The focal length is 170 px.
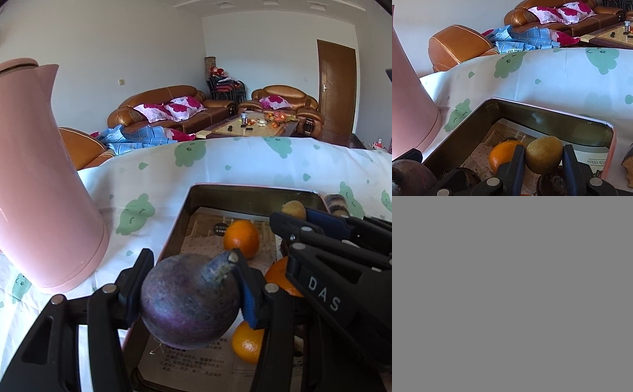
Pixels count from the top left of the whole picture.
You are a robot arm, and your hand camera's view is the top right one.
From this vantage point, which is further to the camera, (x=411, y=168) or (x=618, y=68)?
(x=618, y=68)

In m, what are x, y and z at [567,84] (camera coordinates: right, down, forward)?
(0.069, -0.017, 0.201)

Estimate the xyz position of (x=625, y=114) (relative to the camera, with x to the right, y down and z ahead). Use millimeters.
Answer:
(129, 18, 161)

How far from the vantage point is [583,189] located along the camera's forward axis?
68 mm

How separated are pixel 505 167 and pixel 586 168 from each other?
49mm

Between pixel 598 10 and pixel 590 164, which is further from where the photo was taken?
pixel 598 10

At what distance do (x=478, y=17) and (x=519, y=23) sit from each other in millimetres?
610

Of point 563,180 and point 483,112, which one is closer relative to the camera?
point 563,180

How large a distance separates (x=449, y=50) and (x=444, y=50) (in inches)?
3.48

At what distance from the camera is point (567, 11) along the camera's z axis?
218.4 centimetres

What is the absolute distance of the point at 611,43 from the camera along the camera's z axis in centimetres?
113.7

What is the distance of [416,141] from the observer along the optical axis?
0.735 feet

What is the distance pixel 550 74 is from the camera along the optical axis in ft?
0.703

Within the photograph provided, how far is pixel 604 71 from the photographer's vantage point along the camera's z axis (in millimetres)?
180

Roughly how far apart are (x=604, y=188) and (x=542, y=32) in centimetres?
143.4

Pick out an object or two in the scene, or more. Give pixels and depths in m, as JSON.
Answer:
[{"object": "dark round fruit", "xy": [554, 187], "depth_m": 0.113}, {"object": "small yellowish-brown fruit", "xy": [545, 153], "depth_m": 0.104}]

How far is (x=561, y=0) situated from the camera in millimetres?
2474

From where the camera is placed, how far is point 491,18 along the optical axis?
7.681ft
